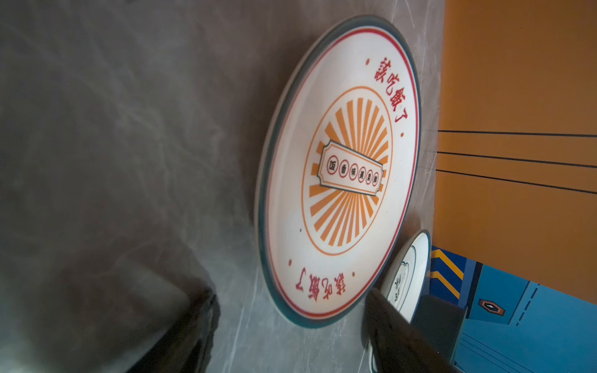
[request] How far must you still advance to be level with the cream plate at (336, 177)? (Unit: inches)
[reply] 2.5 in
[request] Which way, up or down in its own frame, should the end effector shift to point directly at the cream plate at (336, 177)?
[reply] up
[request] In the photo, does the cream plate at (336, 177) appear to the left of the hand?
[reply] no
